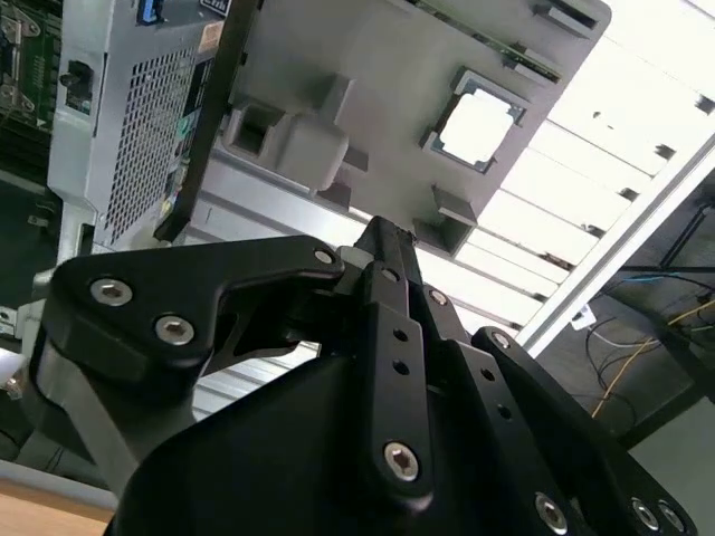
Seen from the camera, point (588, 84) lies at a depth of 32.3 centimeters.
From the viewpoint of this photo, point (658, 323) is 143.3 centimeters away.
From the look of it, point (648, 456) is 170.9 centimeters from the camera.
Point (547, 489) has a depth from the camera of 6.9 centimeters.
Along the camera's viewing axis, point (54, 223) is 33.4 centimeters out.
